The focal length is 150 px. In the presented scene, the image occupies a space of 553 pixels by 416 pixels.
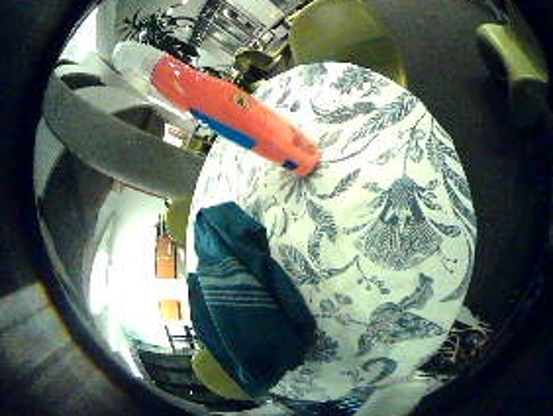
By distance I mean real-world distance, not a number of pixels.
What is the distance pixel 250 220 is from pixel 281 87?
1.142 feet

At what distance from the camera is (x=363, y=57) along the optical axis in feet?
1.02

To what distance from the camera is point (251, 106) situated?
0.12 meters

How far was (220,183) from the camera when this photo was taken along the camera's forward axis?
466 millimetres

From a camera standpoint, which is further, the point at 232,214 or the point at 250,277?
the point at 232,214

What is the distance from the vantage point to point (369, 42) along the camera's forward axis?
0.23 metres

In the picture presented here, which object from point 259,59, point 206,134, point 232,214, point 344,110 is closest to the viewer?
point 344,110

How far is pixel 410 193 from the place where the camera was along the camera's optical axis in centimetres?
10.5

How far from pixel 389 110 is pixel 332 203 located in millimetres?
138

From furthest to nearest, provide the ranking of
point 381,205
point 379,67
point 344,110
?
point 379,67, point 344,110, point 381,205

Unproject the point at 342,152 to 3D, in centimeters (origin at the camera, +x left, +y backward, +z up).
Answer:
(-8.4, -16.6, 7.0)

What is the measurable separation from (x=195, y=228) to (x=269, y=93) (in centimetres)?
41.8

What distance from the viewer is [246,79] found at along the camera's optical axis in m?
2.22

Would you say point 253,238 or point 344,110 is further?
point 253,238

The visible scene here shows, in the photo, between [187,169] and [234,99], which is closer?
[234,99]

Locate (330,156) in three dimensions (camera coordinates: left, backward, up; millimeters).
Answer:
(-72, -179, 68)

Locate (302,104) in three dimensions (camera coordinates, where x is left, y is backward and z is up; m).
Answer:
(-0.046, -0.236, 0.197)

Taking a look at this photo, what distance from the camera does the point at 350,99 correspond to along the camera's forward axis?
0.16 metres

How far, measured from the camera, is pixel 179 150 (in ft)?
4.84

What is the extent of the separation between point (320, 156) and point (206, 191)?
0.51 m

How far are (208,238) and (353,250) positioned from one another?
0.23m

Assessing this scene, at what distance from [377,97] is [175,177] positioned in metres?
1.86

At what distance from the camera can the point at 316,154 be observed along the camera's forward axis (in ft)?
0.60
